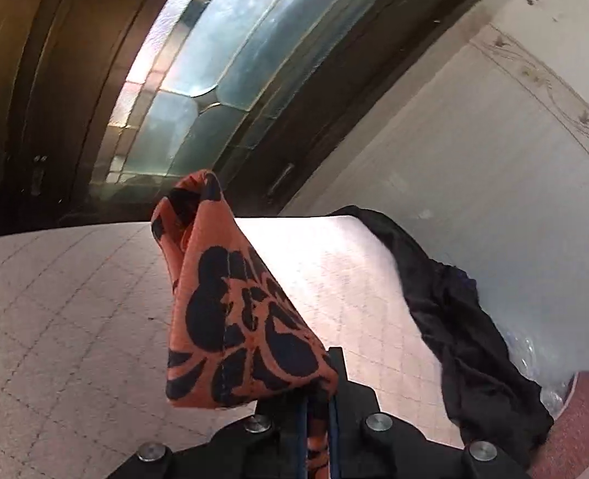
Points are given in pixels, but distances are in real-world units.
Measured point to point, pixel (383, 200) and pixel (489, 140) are 32.8 centimetres apart.
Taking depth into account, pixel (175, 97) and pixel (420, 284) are 53.1 centimetres apart.
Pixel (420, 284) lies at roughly 50.8 centimetres from the camera.
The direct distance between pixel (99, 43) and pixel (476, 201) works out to 82.0 centimetres.
